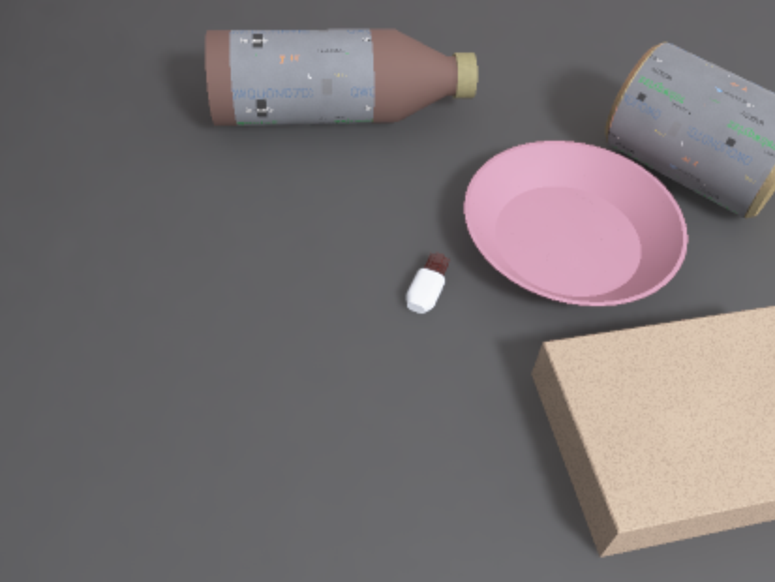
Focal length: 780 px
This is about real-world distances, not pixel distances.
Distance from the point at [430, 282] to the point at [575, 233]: 10.7 cm
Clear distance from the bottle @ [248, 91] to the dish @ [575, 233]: 5.3 cm
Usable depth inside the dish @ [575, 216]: 2.0 cm
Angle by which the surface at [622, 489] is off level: 0 degrees
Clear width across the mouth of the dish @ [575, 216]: 13.0 cm
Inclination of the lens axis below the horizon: 52 degrees
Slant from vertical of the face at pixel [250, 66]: 51 degrees
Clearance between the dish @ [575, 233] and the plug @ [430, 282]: 1.9 cm
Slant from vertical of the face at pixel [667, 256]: 44 degrees
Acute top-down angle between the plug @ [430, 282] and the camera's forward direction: 19 degrees
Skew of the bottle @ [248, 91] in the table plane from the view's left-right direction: 6 degrees
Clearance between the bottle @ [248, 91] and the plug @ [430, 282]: 11.1 cm
